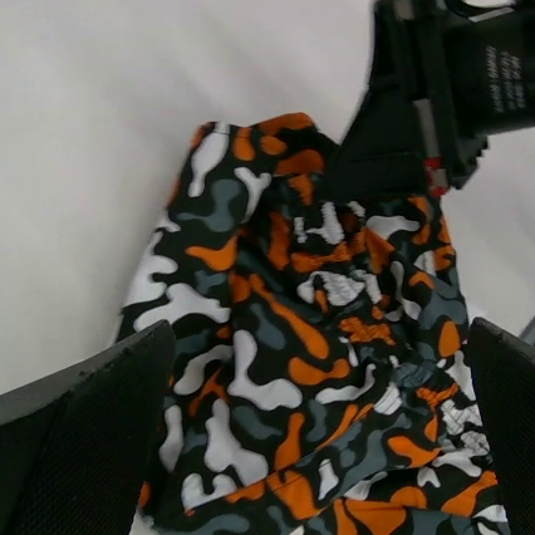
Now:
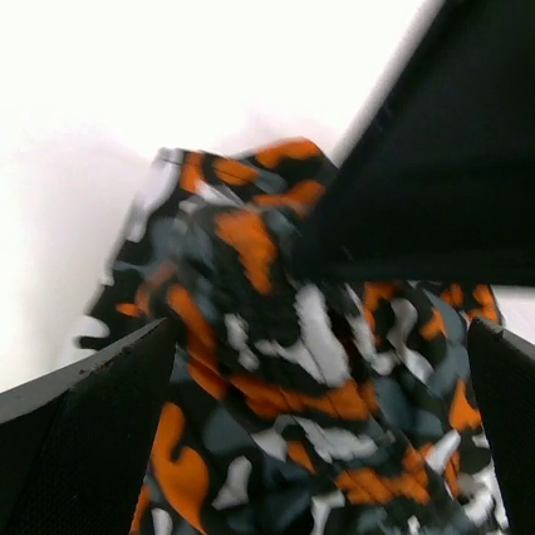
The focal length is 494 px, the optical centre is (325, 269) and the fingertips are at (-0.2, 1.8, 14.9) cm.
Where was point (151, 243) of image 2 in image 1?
[211, 199]
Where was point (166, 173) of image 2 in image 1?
[219, 143]
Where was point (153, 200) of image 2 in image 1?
[210, 165]
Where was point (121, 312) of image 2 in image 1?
[190, 254]
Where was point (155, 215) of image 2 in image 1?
[210, 175]
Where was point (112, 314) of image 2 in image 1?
[181, 255]
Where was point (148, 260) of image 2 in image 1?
[211, 213]
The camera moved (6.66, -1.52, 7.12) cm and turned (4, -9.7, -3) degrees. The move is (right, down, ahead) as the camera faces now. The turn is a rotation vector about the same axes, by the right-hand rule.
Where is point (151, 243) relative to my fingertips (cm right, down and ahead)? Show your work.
Same point in image 1: (211, 199)
Lens distortion: small
Corrected for the turn = (211, 199) rotated by (-4, 9.7, 3) degrees = (300, 232)
Disparity in x = 300 - 151 = 149 px
Pixels from centre = 300 - 325 = -25 px
Depth = (focal length × move right - pixels from centre × move ahead) / disparity = (494 × 6.66 - (-25) × 7.12) / 149 = (3290.04 - (-178)) / 149 = 3468.04 / 149 = 23.3 cm
Right of the camera = (x - centre x) × depth / focal length = (151 - 325) × 23.3 / 494 = -8.2 cm
Down from the camera = (y - centre y) × depth / focal length = (243 - 269) × 23.3 / 494 = -1.2 cm
From the fingertips = (right, down, depth) - fingertips = (-8.2, -1.2, 23.3) - (-0.2, 1.8, 14.9) = (-8.0, -3.0, 8.4) cm
Between the fingers? no
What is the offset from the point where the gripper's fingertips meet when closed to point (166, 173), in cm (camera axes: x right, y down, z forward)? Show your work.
Same point in image 1: (219, 143)
Lens distortion: small
Corrected for the turn = (219, 143) rotated by (-4, 9.7, 3) degrees = (311, 178)
Disparity in x = 311 - 166 = 145 px
Pixels from centre = 311 - 325 = -14 px
Depth = (focal length × move right - pixels from centre × move ahead) / disparity = (494 × 6.66 - (-14) × 7.12) / 145 = (3290.04 - (-99.68)) / 145 = 3389.72 / 145 = 23.4 cm
Right of the camera = (x - centre x) × depth / focal length = (166 - 325) × 23.4 / 494 = -7.5 cm
Down from the camera = (y - centre y) × depth / focal length = (173 - 269) × 23.4 / 494 = -4.5 cm
From the fingertips = (right, down, depth) - fingertips = (-7.5, -4.5, 23.4) - (-0.2, 1.8, 14.9) = (-7.3, -6.3, 8.5) cm
Between the fingers? no
